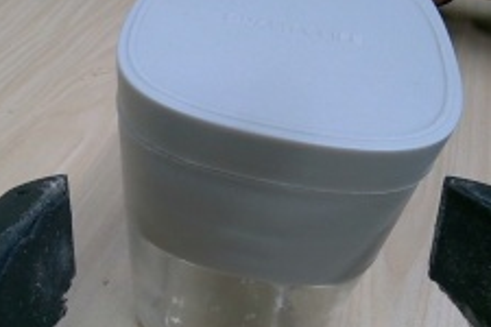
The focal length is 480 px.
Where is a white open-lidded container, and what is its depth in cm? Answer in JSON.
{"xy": [291, 88], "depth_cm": 9.8}
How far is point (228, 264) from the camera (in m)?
0.11
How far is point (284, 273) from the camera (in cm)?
11.4
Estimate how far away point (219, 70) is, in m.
0.10
